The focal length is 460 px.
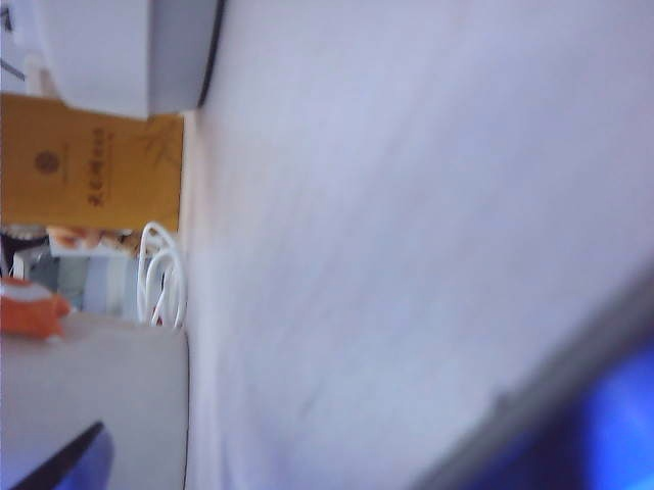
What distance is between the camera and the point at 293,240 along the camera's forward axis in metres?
0.062

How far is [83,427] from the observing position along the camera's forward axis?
0.536 feet

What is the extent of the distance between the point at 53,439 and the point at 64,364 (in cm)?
2.6

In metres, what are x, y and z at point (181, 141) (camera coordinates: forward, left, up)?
(0.321, 0.104, 0.070)

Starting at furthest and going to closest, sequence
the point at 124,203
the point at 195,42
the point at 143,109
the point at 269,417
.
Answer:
the point at 124,203, the point at 143,109, the point at 195,42, the point at 269,417

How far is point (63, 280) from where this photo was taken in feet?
2.483

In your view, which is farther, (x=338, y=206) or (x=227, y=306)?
(x=227, y=306)

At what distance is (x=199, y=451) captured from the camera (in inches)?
5.77

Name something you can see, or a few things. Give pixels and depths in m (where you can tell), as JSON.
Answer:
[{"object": "orange box", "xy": [93, 161], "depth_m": 0.306}, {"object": "white cable", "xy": [161, 274]}]

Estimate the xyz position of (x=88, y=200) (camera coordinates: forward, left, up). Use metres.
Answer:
(0.311, 0.163, 0.029)

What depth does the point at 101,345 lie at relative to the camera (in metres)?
0.184

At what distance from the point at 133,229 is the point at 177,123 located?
0.082 meters

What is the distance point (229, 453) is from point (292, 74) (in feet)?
0.259

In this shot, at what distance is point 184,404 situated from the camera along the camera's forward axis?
18.4cm

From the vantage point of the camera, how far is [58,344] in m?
0.175

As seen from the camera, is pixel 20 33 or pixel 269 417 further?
pixel 20 33

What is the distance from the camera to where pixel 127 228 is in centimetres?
33.1

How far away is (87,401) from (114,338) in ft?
0.096
